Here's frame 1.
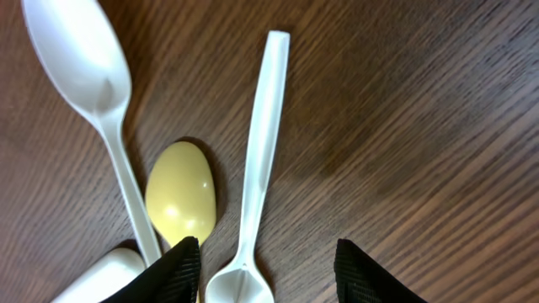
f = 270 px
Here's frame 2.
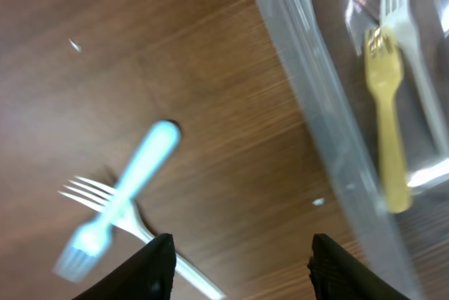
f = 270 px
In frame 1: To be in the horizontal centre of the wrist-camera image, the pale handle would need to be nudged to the right.
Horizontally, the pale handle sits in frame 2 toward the right.
